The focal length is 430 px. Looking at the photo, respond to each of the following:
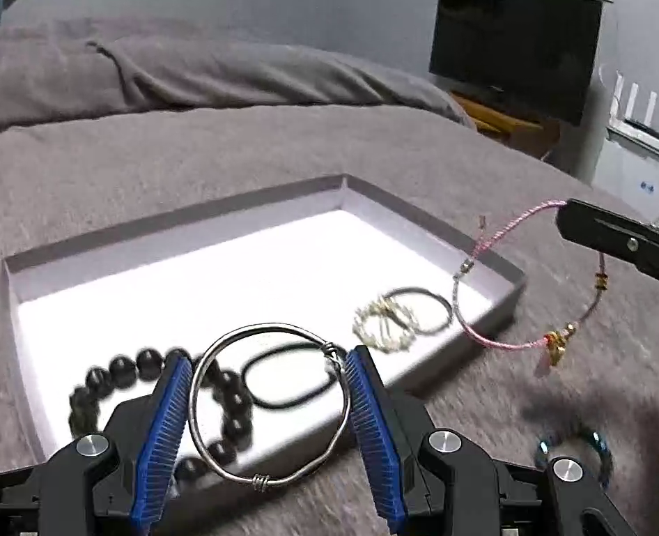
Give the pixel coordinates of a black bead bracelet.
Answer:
(148, 364)

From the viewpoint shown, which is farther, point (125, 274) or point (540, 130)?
point (540, 130)

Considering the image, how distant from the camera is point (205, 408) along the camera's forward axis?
0.191 metres

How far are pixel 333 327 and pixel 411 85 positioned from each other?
30.73 inches

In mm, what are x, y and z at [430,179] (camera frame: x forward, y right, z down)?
(507, 124, -106)

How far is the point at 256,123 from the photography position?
62.3cm

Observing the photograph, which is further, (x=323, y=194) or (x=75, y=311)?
(x=323, y=194)

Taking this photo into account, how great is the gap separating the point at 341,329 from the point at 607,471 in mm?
187

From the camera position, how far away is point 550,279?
337 mm

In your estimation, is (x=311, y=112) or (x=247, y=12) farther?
(x=247, y=12)

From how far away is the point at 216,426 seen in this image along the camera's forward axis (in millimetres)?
184

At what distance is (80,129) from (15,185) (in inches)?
8.12

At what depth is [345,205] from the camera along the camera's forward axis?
38.9cm

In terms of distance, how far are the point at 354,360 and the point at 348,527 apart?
0.085 m

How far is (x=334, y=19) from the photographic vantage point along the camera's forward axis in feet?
7.570

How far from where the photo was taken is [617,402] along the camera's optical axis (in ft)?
0.764

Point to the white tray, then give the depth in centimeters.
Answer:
[27,326], 20.8 centimeters

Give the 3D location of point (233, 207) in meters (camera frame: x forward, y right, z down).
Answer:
(0.314, -0.072, -0.045)

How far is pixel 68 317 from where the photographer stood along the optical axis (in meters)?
0.223
